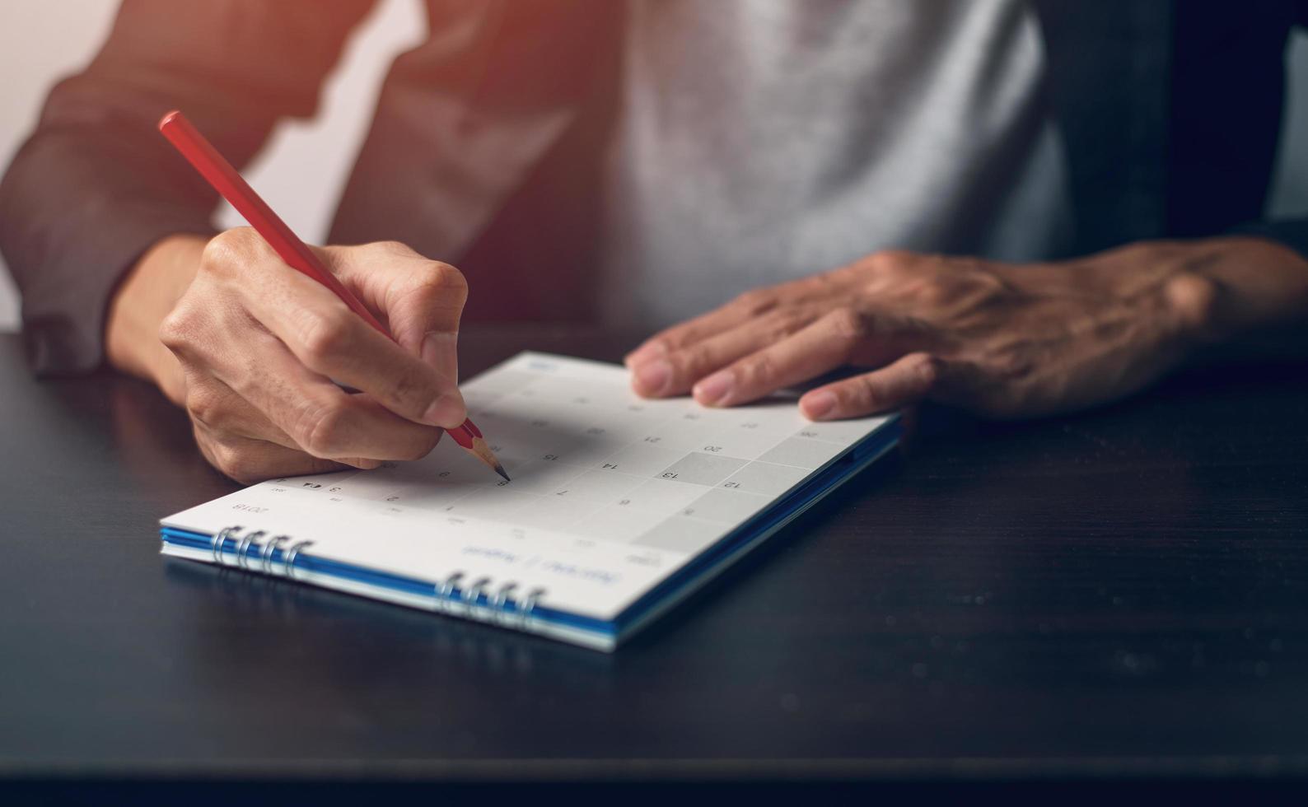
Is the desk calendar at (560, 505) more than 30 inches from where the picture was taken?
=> no
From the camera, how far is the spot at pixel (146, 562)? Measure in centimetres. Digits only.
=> 52.2
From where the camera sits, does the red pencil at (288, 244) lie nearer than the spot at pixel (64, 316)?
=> yes
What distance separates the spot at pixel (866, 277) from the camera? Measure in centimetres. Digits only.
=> 73.9
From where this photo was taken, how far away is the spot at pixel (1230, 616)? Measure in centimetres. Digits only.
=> 48.0
